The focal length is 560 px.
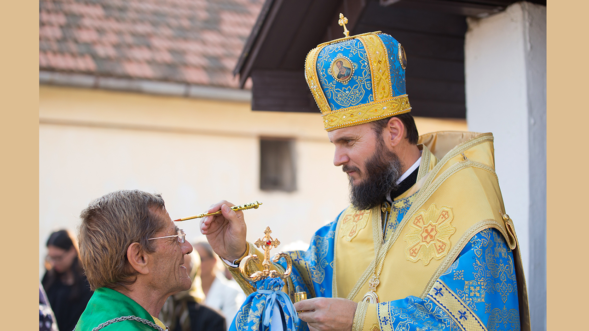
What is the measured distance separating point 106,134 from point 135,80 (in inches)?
37.0

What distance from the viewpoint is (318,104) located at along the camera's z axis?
3.44 metres

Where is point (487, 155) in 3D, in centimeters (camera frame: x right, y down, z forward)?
(109, -6, 314)

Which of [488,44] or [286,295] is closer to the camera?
[286,295]

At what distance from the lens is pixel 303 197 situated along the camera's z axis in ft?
31.2

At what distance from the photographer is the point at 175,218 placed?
8.44 m

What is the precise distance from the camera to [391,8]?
448 cm

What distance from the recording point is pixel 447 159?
10.4ft

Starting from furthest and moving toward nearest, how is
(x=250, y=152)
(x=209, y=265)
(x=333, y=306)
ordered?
(x=250, y=152)
(x=209, y=265)
(x=333, y=306)

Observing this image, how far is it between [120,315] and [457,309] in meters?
1.54

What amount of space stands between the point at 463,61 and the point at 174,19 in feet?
21.5

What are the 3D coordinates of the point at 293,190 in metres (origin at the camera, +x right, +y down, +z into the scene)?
(-0.01, 0.42, 9.46)

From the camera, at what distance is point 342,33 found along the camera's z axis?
4.55m

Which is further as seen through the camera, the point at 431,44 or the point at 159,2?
the point at 159,2

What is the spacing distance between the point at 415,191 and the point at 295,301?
0.93 meters

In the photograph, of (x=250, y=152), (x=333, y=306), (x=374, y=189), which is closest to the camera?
(x=333, y=306)

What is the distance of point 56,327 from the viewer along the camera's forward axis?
4637mm

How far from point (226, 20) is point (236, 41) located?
2.39ft

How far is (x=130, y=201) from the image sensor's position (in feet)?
8.38

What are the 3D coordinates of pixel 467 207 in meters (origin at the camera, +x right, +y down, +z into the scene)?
(0.91, 0.22, 2.93)

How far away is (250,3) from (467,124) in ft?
26.0

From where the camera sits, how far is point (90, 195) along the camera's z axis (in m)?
8.38
